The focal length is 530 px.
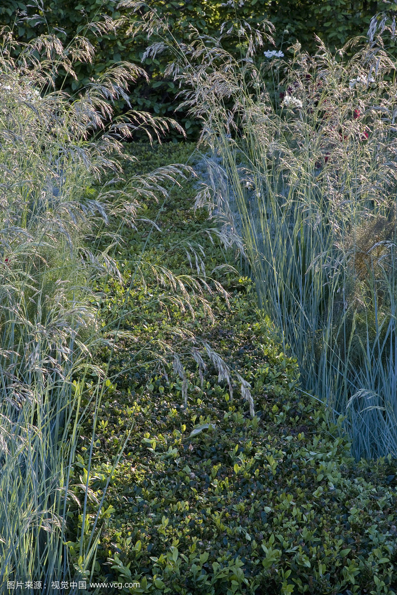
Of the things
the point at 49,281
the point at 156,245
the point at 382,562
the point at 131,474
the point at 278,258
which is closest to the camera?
the point at 382,562

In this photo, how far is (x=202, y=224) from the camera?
4324 millimetres

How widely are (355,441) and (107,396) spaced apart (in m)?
1.20

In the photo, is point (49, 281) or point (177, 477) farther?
point (49, 281)

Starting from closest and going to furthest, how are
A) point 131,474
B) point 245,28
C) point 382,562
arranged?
point 382,562
point 131,474
point 245,28

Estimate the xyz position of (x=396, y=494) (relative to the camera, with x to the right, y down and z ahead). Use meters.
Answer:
(0.78, 0.77, 2.07)

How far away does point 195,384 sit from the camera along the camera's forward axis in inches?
103

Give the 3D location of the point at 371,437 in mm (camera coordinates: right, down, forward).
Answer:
(835, 674, 2543)

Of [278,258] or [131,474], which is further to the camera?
[278,258]

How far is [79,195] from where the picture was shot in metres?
3.58

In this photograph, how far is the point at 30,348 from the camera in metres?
2.36

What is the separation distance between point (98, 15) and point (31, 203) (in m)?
3.85

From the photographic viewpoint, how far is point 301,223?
3523mm

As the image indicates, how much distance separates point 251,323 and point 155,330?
60 cm

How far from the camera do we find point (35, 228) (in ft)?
9.07

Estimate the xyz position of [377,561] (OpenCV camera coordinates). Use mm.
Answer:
(606, 896, 1786)

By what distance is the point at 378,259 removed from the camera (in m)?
2.75

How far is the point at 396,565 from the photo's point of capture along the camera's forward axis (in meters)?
1.83

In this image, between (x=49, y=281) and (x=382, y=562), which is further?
(x=49, y=281)

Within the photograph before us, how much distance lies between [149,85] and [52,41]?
3750mm

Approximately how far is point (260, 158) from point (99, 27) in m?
1.52

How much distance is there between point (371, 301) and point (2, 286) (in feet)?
6.38

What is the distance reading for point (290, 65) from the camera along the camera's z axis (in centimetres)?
387
